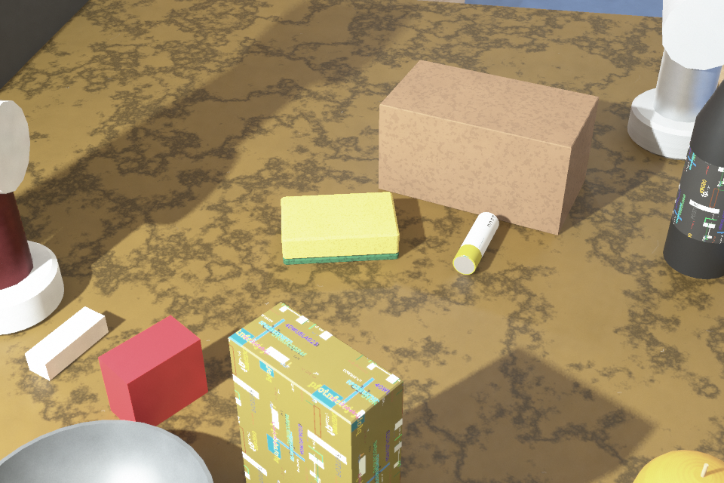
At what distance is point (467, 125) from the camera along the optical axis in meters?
0.847

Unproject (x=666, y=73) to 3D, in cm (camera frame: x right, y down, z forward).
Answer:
(30.8, -17.0, 95.3)

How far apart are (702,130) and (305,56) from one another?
1.802 feet

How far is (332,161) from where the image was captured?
975 millimetres

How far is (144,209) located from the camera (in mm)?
908

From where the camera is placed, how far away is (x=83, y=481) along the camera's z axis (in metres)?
0.637

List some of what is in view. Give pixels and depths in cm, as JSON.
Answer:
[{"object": "block", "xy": [154, 373], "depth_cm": 66.6}, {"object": "sponge", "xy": [338, 228], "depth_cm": 83.5}]

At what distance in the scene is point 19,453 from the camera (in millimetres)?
618

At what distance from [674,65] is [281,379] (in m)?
0.610

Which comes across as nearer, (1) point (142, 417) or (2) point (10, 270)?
(1) point (142, 417)

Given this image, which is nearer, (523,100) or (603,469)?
(603,469)

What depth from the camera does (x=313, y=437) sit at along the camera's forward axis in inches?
20.32

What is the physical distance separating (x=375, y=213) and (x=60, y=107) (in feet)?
1.412

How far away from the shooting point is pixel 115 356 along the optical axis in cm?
67.2

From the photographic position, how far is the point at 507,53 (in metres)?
1.165

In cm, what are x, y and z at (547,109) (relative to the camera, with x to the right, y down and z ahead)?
(17.1, -12.1, 86.6)

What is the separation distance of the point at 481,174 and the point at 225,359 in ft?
0.971

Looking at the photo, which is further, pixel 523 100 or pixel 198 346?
pixel 523 100
